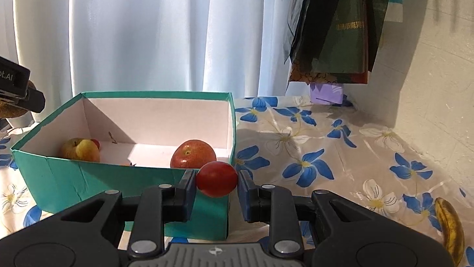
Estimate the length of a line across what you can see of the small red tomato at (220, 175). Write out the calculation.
True span: about 2.2 cm
Edges: (202, 193), (231, 165)
Apparent span = sqrt((231 - 202)^2 + (193 - 165)^2) = 40 px
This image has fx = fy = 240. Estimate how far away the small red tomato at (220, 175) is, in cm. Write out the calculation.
Depth = focal length * true span / apparent span = 240 * 2.2 / 40 = 13.2 cm
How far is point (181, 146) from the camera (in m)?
0.355
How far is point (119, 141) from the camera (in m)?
0.447
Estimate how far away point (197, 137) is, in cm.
43.1
